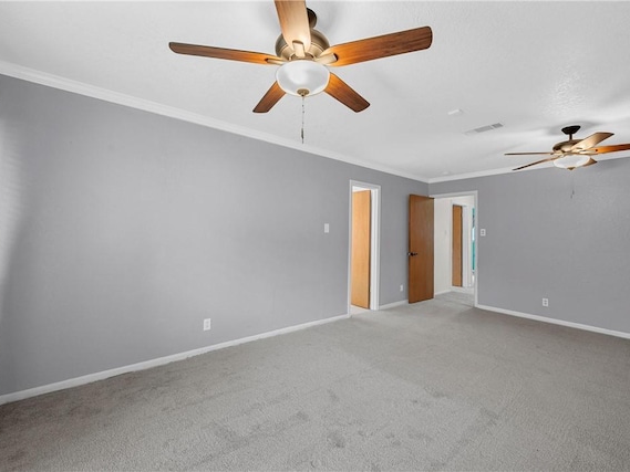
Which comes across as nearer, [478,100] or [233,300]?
[478,100]

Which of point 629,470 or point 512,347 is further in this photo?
point 512,347

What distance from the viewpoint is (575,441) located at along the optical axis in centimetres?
183

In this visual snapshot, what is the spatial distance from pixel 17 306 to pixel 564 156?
524 cm

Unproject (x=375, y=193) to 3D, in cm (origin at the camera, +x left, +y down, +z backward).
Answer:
(-105, -72, -506)

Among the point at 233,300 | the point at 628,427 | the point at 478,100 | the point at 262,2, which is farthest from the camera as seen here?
the point at 233,300

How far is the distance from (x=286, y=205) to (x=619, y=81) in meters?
3.21

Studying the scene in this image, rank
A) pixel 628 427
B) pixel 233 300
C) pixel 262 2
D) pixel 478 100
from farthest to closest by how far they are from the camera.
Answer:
pixel 233 300, pixel 478 100, pixel 628 427, pixel 262 2

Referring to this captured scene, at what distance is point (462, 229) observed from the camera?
25.2ft

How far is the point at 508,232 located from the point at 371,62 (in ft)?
13.7

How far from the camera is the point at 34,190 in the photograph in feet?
7.70

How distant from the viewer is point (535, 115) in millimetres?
2862

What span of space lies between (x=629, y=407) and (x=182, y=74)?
168 inches

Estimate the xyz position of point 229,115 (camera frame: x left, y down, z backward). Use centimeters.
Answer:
(88, -125, -308)

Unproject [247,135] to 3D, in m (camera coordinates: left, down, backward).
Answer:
(0.79, -1.17, -3.48)

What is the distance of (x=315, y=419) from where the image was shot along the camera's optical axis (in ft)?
6.79

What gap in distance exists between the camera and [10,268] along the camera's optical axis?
2.26 meters

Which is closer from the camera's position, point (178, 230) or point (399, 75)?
point (399, 75)

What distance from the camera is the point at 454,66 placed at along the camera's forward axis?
2100mm

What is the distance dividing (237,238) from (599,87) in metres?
3.52

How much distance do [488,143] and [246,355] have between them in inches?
151

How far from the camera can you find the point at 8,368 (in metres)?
2.25

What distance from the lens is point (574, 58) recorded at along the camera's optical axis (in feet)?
6.34
